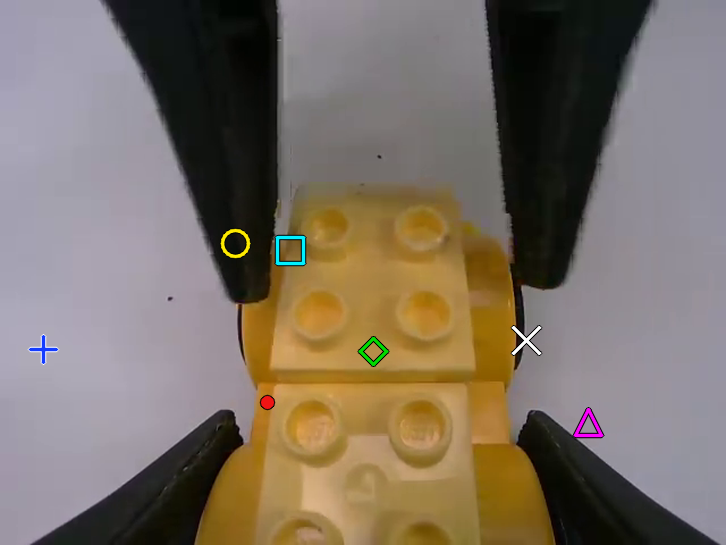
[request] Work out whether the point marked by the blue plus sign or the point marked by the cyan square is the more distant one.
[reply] The point marked by the blue plus sign
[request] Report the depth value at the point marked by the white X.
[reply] 114 mm
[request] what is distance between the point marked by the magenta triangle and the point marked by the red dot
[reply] 73 mm
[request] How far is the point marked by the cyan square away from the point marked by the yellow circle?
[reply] 15 mm
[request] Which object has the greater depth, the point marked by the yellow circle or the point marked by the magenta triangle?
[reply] The point marked by the magenta triangle
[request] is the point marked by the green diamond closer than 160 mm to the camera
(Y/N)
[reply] Y
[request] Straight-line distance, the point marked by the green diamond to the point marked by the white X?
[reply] 59 mm
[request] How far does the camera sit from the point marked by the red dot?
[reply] 82 mm
